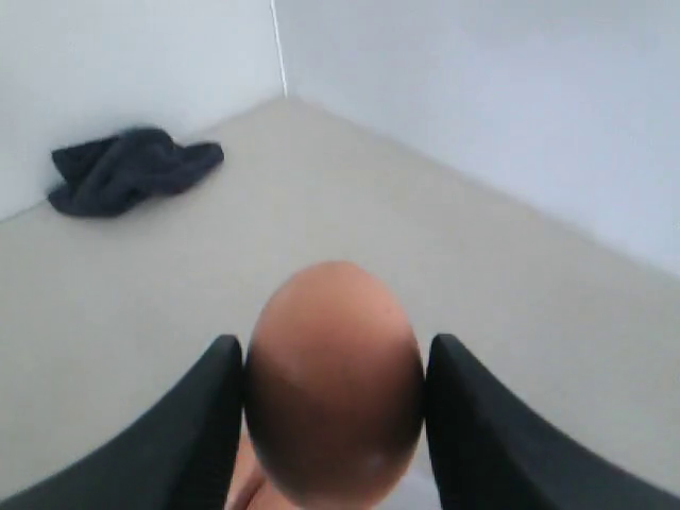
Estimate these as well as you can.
From the camera, how far is the surface at (160, 479)?
A: 6.9 centimetres B: 1.5 centimetres C: 3.2 centimetres
Answer: A
From the camera, how far is the surface at (96, 395)?
A: 43.0 centimetres B: 81.6 centimetres C: 154.7 centimetres D: 22.7 centimetres
Answer: A
From the camera, how far is the surface at (545, 384)?
A: 59.1 centimetres B: 86.4 centimetres C: 40.5 centimetres D: 27.7 centimetres
Answer: C
From the camera, how far is the surface at (215, 171)?
A: 14.8 centimetres B: 31.4 centimetres C: 141.2 centimetres D: 66.6 centimetres
Answer: D
From the camera, how far is the surface at (428, 17)?
A: 116.7 centimetres B: 80.5 centimetres C: 55.5 centimetres
Answer: C
